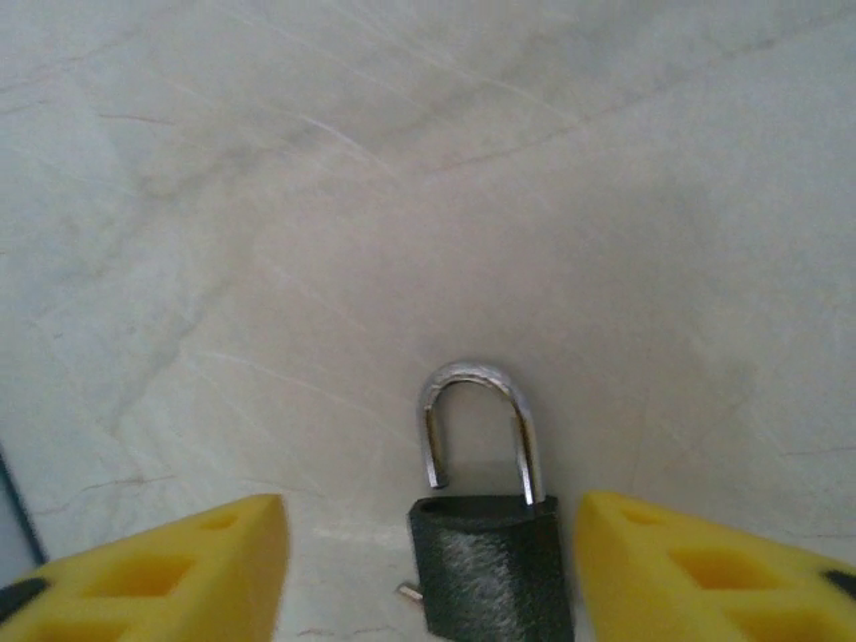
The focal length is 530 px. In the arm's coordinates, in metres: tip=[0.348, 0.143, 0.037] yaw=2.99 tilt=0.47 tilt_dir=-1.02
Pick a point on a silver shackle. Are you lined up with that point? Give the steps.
Silver shackle: pixel (474, 372)
Going straight down, the gripper lands at: (465, 469)
Gap right in the picture ≈ 0.003 m
Gap up in the picture ≈ 0.023 m
Picture right, in the arm's axes = (cos(yaw), sin(yaw)) = (cos(2.99), sin(2.99)) = (-0.989, 0.151)
Picture up, in the arm's axes = (-sin(yaw), cos(yaw)) = (-0.151, -0.989)
Move = gap right * picture right + gap up * picture up = 0.003 * (-0.989, 0.151) + 0.023 * (-0.151, -0.989) = (-0.006, -0.022) m
Target = tip + move = (0.348, 0.143) + (-0.006, -0.022) = (0.342, 0.121) m
Distance to move = sqrt((-0.006)^2 + (-0.022)^2) = 0.023 m
Lined up (within 0.02 m)? 0.023 >= 0.02, so no
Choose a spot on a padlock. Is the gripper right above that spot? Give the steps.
Padlock: pixel (488, 567)
Going straight down, the gripper lands at: (465, 469)
Gap right in the picture ≈ 0.009 m
Gap up in the picture ≈ -0.011 m
Picture right, in the arm's axes = (cos(yaw), sin(yaw)) = (cos(2.99), sin(2.99)) = (-0.989, 0.151)
Picture up, in the arm's axes = (-sin(yaw), cos(yaw)) = (-0.151, -0.989)
Move = gap right * picture right + gap up * picture up = 0.009 * (-0.989, 0.151) + (-0.011) * (-0.151, -0.989) = (-0.007, 0.012) m
Target = tip + move = (0.348, 0.143) + (-0.007, 0.012) = (0.341, 0.155) m
Distance to move = sqrt((-0.007)^2 + 0.012^2) = 0.014 m
Lined up (within 0.02 m)? 0.014 < 0.02, so yes
